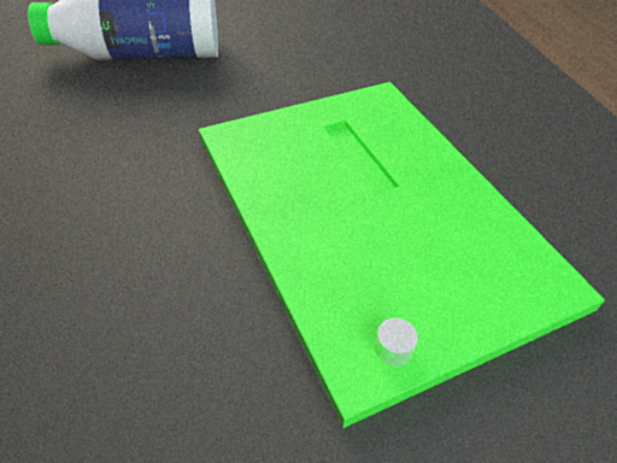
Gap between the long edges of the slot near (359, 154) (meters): 0.02 m
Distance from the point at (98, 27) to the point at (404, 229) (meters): 0.27 m
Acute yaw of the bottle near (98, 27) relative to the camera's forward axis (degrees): 83 degrees
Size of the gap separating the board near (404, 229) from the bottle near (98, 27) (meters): 0.08 m
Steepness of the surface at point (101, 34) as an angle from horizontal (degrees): 80 degrees
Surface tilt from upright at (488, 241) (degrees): 90 degrees
